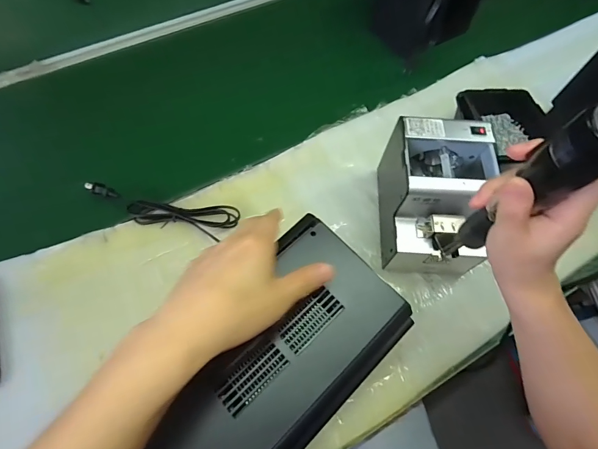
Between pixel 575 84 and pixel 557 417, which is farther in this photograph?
pixel 575 84

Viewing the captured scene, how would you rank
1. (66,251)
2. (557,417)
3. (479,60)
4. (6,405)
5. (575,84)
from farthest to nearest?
1. (479,60)
2. (575,84)
3. (66,251)
4. (6,405)
5. (557,417)

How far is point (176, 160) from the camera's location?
2.525 ft

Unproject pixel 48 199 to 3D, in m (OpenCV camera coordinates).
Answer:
(-0.403, -0.041, 0.564)

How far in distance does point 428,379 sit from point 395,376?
0.044 metres

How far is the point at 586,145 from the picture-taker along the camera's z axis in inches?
8.65

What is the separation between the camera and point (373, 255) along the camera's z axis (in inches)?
21.21

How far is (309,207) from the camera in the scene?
0.581 meters

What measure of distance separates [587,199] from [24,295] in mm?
655

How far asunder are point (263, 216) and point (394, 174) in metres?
0.304

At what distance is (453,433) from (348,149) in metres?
0.513

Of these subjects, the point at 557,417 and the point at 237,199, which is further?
the point at 237,199

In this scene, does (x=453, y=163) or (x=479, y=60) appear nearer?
(x=453, y=163)

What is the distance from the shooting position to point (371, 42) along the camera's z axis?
76.3 cm

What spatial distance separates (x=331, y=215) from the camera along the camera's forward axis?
0.575 meters

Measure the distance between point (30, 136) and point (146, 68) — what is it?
0.854ft

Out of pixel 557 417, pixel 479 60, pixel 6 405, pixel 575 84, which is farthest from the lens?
pixel 479 60

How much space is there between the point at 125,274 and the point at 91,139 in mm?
292

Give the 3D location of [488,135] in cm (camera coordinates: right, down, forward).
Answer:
(25.3, -11.9, 46.7)

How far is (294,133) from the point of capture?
2.830ft

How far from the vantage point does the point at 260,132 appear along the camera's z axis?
0.845 metres

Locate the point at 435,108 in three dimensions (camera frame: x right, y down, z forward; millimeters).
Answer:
(255, -217, 655)

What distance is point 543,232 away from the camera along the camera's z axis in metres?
0.282
